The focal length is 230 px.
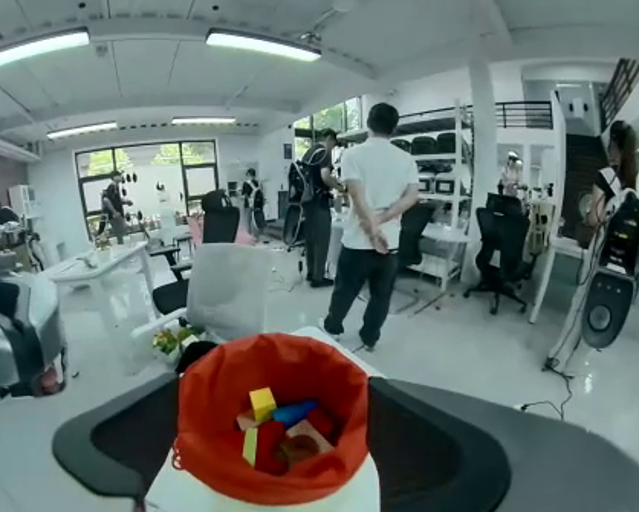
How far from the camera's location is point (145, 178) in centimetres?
446.2

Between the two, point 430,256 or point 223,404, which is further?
point 430,256

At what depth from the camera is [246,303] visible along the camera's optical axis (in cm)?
87.4

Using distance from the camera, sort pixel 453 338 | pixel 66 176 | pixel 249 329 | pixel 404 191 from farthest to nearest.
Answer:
pixel 66 176 > pixel 453 338 > pixel 404 191 > pixel 249 329

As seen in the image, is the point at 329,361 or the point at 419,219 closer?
the point at 329,361

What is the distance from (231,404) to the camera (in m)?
0.25

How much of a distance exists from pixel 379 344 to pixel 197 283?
1391 mm

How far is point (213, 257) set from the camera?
95.8cm

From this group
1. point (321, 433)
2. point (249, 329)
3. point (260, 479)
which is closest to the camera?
point (260, 479)

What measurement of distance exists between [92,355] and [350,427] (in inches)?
91.49

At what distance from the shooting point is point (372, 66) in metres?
2.96

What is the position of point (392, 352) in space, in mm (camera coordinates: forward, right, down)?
(1632, 549, 693)

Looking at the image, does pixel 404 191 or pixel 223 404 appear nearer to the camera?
pixel 223 404

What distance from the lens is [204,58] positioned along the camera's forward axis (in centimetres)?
221.0

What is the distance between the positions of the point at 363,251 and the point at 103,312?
1.66 metres

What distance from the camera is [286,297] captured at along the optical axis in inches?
98.84

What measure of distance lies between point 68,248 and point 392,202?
6.46 meters

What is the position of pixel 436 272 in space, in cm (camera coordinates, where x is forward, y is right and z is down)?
(262.2, 135.1, 18.3)

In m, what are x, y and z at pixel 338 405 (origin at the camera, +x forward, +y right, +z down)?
(0.235, 0.027, 0.167)

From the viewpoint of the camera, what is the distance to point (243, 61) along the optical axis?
251.0 cm

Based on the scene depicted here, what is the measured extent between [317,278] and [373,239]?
1.50 metres

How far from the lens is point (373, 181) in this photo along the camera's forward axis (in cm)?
131.6

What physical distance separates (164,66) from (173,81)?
50.9cm
